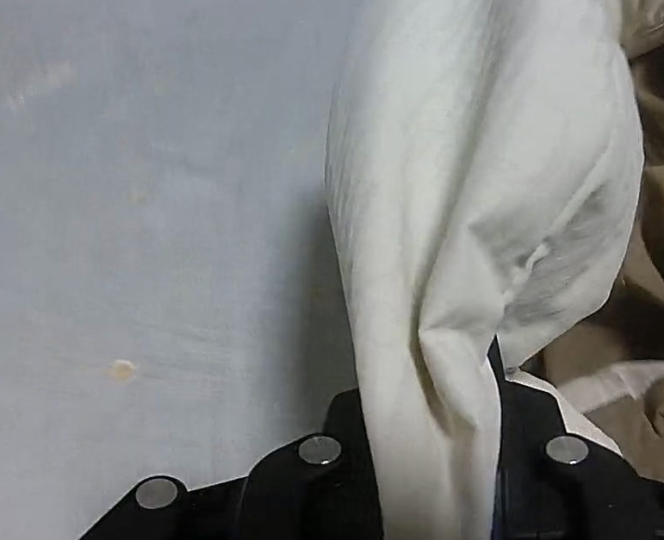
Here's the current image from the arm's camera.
1. Does the point at (x=488, y=30) fall at a range of less than 20 cm from the camera? Write 1 for yes and 0 for no.
1
2. Can you see the large cream garment? Write 1 for yes and 0 for no.
1
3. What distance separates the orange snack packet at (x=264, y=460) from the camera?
Not in this picture.
4. What's the range from the camera to the point at (x=195, y=222)?
Approximately 30.3 cm.
